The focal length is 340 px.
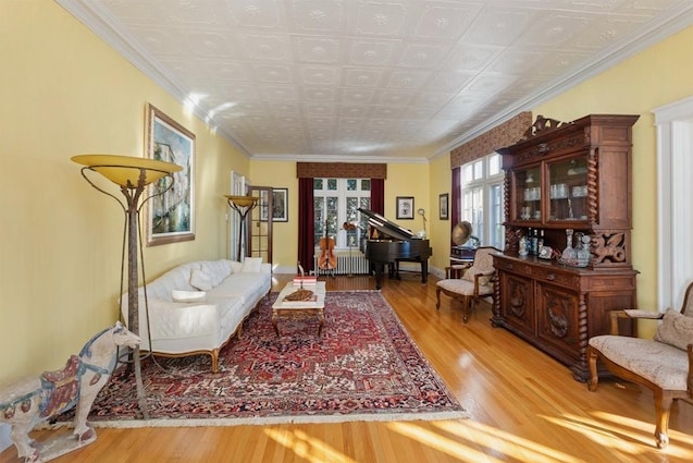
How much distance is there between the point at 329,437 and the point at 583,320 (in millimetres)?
2363

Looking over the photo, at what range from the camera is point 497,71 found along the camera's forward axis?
372 centimetres

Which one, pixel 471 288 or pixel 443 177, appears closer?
pixel 471 288

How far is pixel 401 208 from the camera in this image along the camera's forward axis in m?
8.71

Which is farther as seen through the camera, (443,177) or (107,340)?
(443,177)

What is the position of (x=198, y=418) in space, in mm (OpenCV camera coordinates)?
(-999, 1265, 2303)

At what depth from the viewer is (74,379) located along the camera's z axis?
2.02 metres

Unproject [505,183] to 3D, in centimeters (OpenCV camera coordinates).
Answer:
(207, -62, 442)

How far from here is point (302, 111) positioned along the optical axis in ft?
16.7

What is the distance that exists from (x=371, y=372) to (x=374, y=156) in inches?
243

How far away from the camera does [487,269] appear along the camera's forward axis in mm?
4875

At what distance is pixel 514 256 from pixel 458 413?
2341 mm

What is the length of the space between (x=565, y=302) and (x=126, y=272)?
4117 mm

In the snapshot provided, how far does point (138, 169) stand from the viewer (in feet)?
7.44

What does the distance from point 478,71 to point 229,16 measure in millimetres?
2584

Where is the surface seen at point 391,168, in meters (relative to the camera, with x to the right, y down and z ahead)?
(1.14, -1.61, 8.65)

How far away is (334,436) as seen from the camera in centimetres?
214

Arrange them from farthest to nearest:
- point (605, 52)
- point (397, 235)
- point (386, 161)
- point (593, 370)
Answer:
point (386, 161) > point (397, 235) > point (605, 52) > point (593, 370)

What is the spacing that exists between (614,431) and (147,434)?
118 inches

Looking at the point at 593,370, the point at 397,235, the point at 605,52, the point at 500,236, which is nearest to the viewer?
the point at 593,370

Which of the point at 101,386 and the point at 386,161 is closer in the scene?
the point at 101,386

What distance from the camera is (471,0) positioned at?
2529 millimetres

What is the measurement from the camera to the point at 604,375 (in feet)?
9.44
